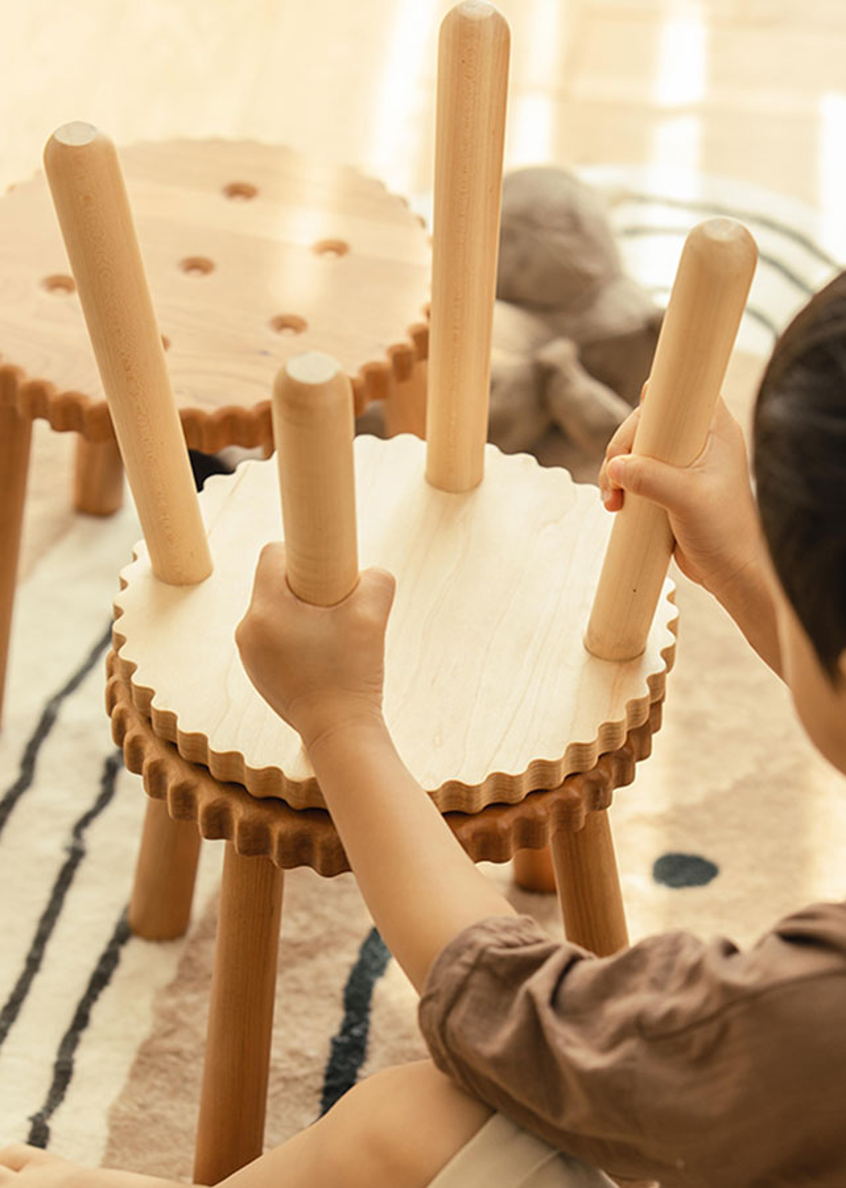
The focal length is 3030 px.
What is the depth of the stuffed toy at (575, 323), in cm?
210.2
